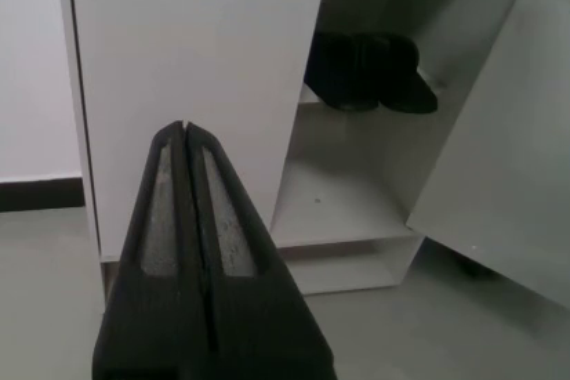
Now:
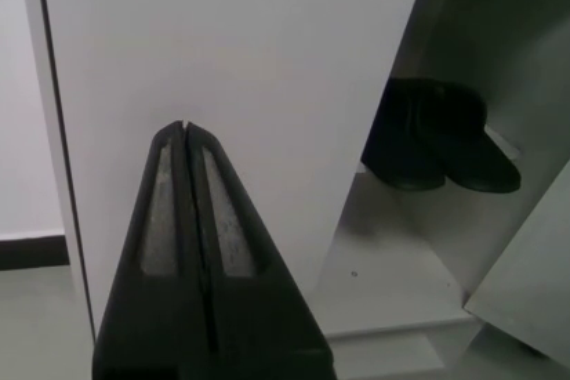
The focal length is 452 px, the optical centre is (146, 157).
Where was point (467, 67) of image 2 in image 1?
[407, 24]
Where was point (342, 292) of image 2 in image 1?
[307, 212]
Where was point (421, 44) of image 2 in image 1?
[374, 9]
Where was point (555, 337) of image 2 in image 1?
[470, 236]
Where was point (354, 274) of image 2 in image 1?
[317, 200]
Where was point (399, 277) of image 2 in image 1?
[355, 202]
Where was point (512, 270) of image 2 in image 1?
[438, 183]
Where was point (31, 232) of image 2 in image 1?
[43, 175]
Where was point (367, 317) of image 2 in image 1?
[326, 230]
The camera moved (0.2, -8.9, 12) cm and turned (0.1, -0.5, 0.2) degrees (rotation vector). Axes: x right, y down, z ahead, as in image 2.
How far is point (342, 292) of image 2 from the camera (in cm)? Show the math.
Match in image 1: (307, 212)
Lens distortion: small
With the camera's turn undone = (307, 212) rotated by (-0.1, 0.5, -0.2) degrees = (312, 212)
Disparity in y = 212 - 292 = -80 px
Pixels from centre = 212 - 157 = 55 px
Depth = (focal length * move down - pixels from centre * move ahead) / disparity = (452 * (-8.9) - 55 * 12) / (-80) = (-4022.8 - 660) / (-80) = -4682.8 / (-80) = 58.5 cm
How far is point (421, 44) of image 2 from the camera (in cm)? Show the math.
Match in image 1: (374, 9)
Lens distortion: small
With the camera's turn undone = (374, 9) rotated by (-0.1, 0.5, -0.2) degrees = (378, 8)
Disparity in x = 378 - 421 = -43 px
Pixels from centre = 378 - 146 = 232 px
Depth = (focal length * move right - pixels from centre * move ahead) / disparity = (452 * 0.2 - 232 * 12) / (-43) = (90.4 - 2784) / (-43) = -2693.6 / (-43) = 62.6 cm
